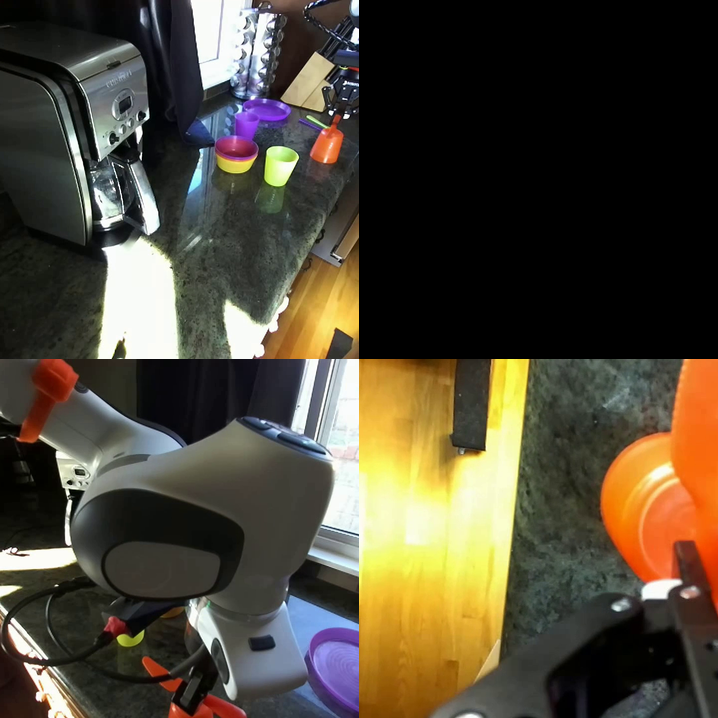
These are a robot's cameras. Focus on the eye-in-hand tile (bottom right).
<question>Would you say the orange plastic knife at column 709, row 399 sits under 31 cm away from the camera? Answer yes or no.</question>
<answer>yes</answer>
